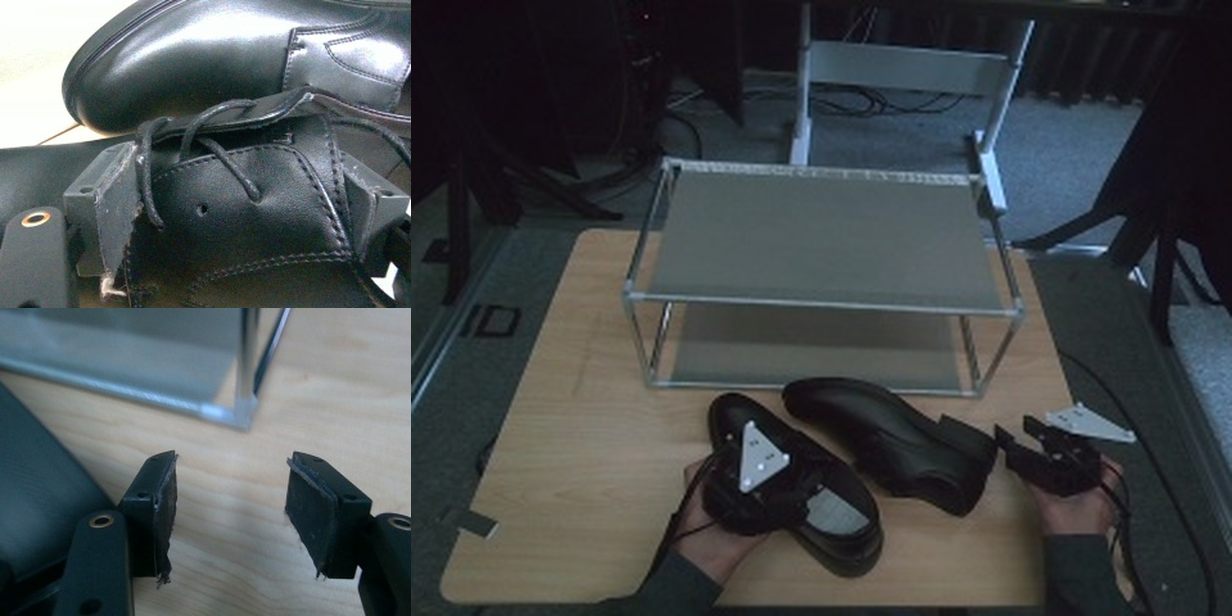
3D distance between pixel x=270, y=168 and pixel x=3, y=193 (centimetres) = 10
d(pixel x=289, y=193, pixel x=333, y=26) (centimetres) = 11
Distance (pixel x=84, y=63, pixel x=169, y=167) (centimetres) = 11
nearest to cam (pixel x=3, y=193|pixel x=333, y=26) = pixel x=3, y=193
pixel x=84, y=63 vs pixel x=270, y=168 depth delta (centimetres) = 8
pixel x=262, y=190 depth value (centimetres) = 8
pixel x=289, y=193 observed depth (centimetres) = 8
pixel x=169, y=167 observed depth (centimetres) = 9
